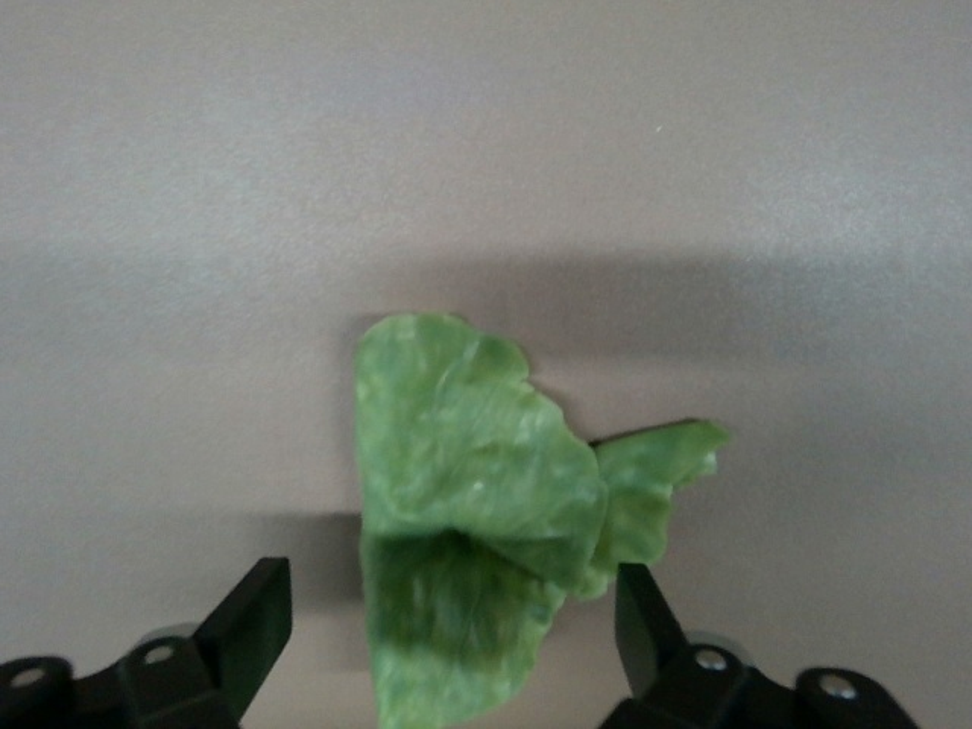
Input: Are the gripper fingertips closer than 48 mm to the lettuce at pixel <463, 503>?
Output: Yes
